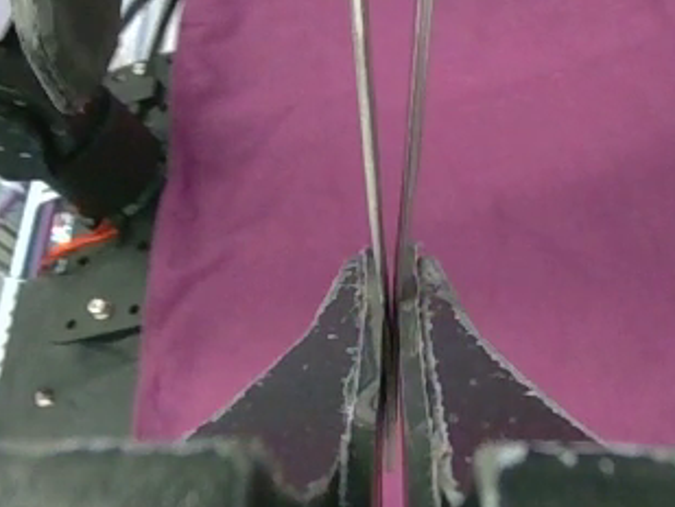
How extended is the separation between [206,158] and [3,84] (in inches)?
5.41

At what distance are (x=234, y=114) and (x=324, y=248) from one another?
0.124 m

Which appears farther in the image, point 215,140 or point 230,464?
point 215,140

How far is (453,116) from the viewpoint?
49.7 centimetres

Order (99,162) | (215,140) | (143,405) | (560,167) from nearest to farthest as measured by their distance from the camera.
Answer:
1. (560,167)
2. (143,405)
3. (99,162)
4. (215,140)

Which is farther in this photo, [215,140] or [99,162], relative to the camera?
[215,140]

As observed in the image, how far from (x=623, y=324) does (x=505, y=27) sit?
19.4cm

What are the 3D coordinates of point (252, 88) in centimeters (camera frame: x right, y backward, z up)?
(-5.1, -57.1, 10.1)

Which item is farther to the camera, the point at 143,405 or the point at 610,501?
the point at 143,405

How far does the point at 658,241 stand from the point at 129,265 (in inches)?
11.14

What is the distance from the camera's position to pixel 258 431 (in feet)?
0.268

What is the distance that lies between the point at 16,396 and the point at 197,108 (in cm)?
19.3

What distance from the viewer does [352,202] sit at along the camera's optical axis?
1.626 feet

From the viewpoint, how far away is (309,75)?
558mm

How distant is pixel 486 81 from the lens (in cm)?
49.8

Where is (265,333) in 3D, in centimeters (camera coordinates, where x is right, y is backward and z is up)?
(-3.5, -47.7, -3.8)

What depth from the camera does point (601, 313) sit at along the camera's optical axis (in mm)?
406

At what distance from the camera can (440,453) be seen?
0.076 metres

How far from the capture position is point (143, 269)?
1.725 feet

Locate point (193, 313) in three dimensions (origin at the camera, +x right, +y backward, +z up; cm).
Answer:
(-7.3, -50.0, -3.0)

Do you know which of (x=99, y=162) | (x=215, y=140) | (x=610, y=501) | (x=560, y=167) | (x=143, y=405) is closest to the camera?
(x=610, y=501)

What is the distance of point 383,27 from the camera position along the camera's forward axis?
0.552 metres

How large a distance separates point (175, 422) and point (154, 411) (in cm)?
1.5
